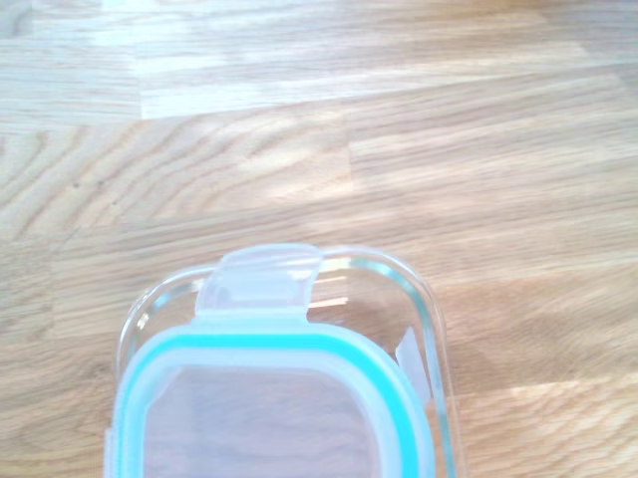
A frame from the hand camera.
3D distance between point 92,401 and point 297,78: 7.4 inches
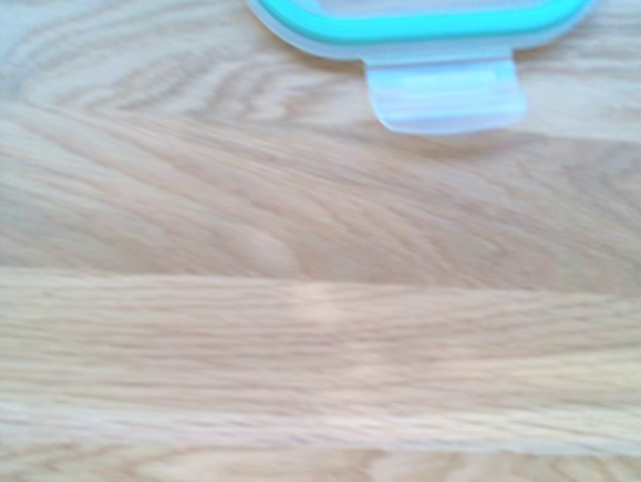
3D distance between point 151,10 and point 575,232: 6.2 inches
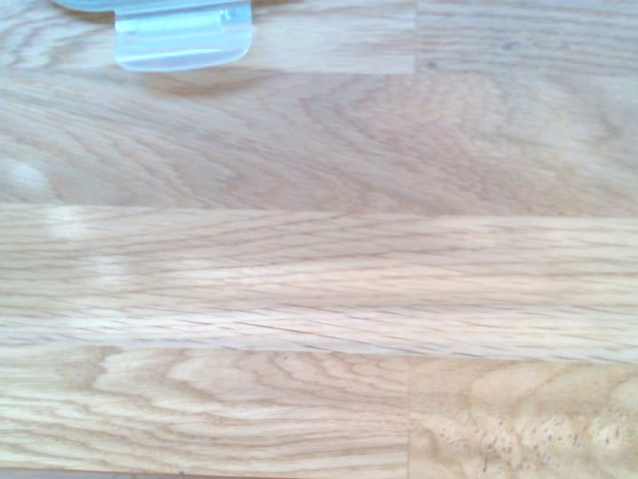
3D distance between point 68,182 and point 556,215: 7.0 inches
